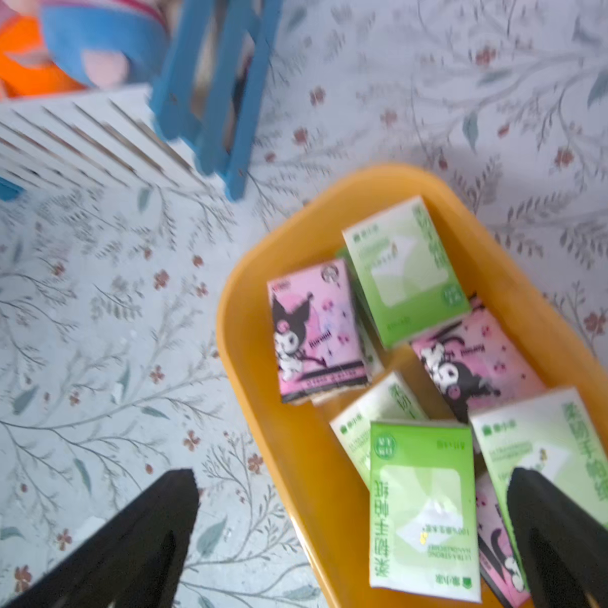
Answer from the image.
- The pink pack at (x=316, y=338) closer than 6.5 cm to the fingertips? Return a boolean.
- false
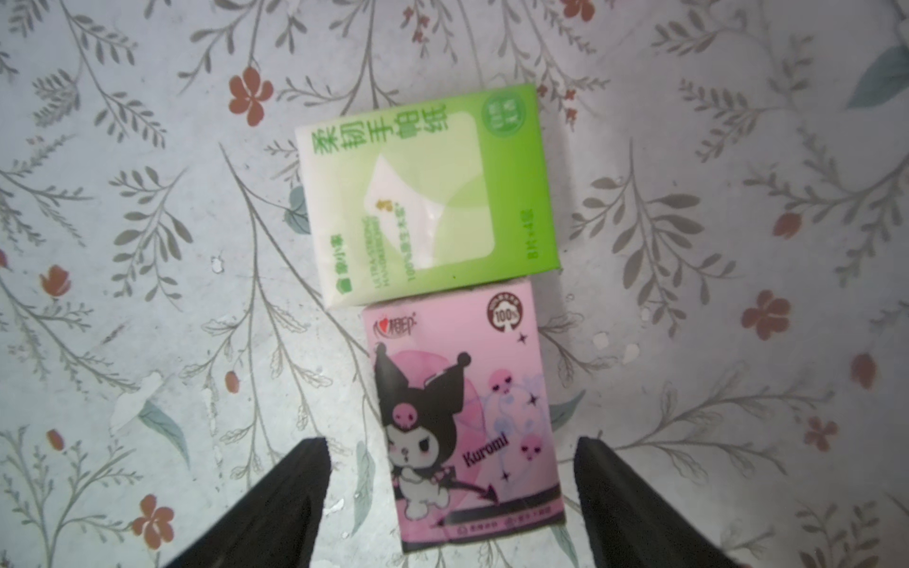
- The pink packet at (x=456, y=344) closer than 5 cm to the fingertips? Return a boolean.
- true
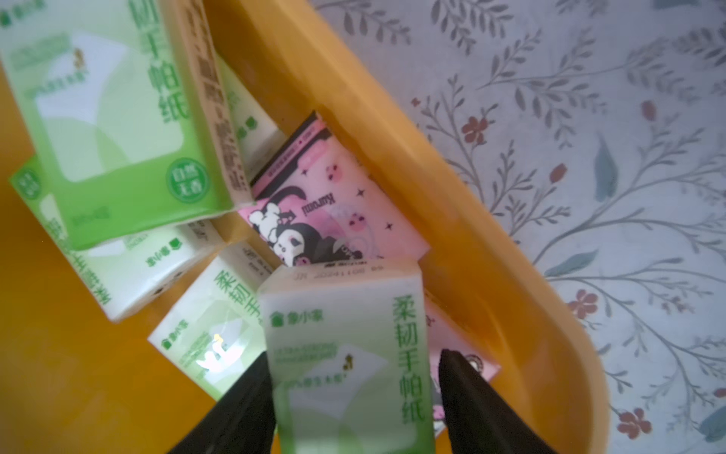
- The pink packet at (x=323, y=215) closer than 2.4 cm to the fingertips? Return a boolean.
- false
